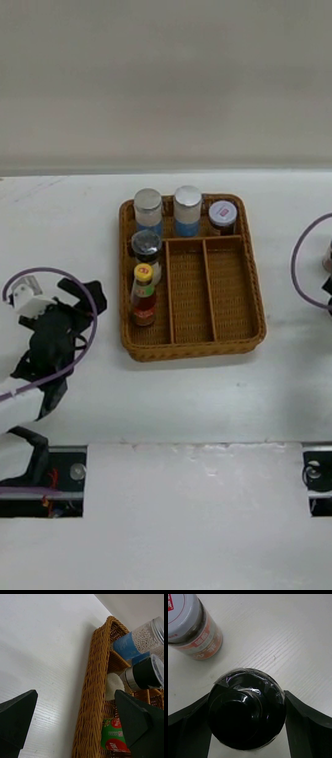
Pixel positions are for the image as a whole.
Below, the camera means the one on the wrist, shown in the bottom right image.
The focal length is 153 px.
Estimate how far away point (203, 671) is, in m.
0.224
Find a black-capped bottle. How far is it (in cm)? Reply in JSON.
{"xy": [244, 716], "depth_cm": 8.8}
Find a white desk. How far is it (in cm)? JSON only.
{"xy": [304, 627], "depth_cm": 22.5}
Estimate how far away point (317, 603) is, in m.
0.230
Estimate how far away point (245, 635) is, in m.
0.228
